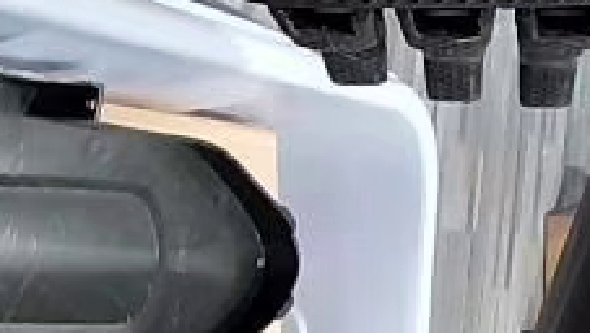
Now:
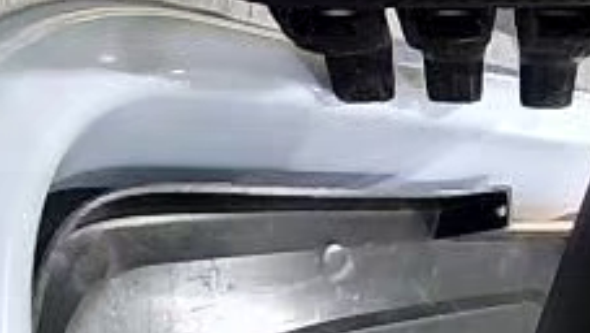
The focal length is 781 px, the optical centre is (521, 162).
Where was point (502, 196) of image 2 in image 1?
[93, 89]
